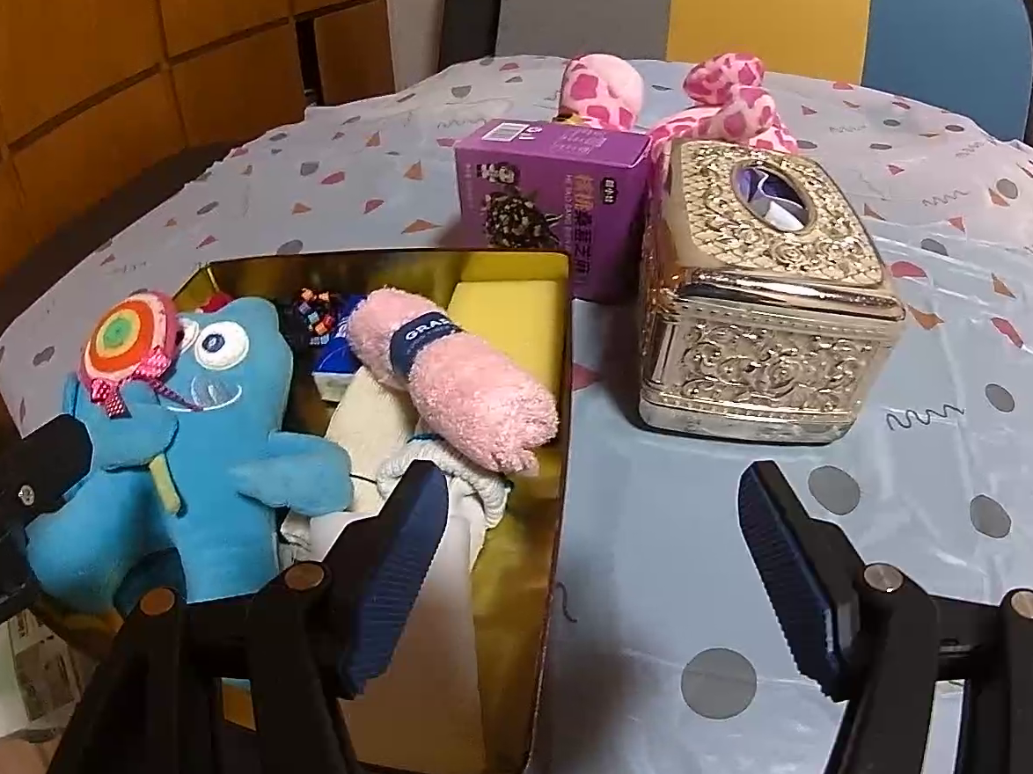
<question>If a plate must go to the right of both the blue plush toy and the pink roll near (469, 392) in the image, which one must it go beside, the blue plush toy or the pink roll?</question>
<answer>the pink roll</answer>
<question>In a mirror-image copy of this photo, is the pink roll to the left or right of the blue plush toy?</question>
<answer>left</answer>
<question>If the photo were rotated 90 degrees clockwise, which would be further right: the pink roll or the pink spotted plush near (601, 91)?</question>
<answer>the pink spotted plush</answer>
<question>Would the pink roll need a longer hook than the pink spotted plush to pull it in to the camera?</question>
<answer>no</answer>
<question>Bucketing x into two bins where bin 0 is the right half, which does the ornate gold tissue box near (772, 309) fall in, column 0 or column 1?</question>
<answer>column 0</answer>
